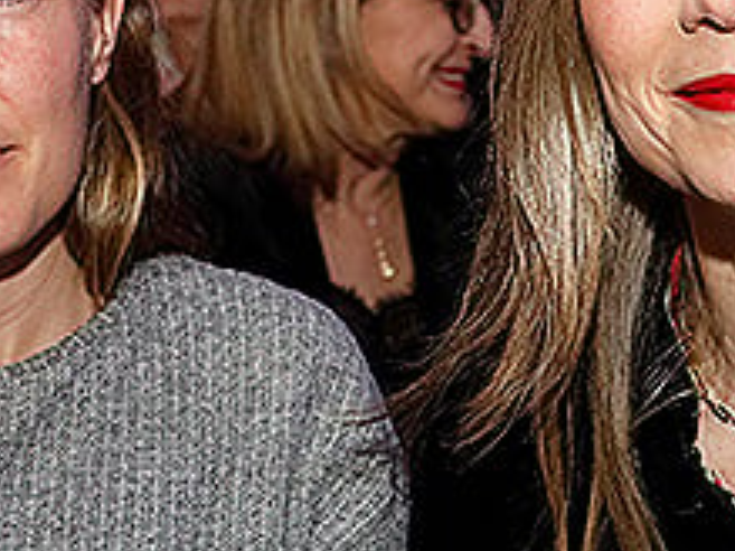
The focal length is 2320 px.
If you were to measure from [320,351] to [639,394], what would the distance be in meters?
0.31

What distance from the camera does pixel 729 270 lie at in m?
1.66

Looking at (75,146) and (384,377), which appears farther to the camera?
(384,377)

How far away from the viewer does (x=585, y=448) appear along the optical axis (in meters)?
1.68

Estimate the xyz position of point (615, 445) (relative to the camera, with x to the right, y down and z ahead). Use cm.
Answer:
(18, 12, 166)

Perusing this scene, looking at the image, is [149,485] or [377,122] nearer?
[149,485]

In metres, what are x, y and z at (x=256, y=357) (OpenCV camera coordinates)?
(-0.09, 0.07, 1.89)

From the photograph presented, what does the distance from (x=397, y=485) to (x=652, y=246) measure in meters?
0.29

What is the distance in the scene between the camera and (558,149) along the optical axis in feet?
5.63

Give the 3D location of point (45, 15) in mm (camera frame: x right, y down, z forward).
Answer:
(-250, -202, 1799)

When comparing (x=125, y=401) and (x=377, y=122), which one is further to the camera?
(x=377, y=122)

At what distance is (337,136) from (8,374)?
5.11ft

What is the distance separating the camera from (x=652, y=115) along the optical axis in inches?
60.1

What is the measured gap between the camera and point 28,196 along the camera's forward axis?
1783 mm

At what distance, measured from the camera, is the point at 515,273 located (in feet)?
5.75

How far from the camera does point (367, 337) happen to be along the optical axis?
3.16 metres

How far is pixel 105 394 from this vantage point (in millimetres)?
1860

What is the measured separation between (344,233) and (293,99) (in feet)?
0.73

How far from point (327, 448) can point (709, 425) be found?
0.32 metres

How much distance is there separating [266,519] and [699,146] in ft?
1.67

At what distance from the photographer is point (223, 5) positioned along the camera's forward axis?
339 centimetres
